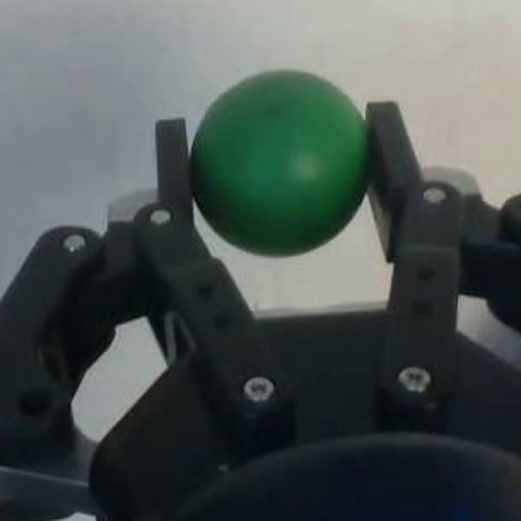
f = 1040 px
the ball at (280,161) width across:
34 mm.
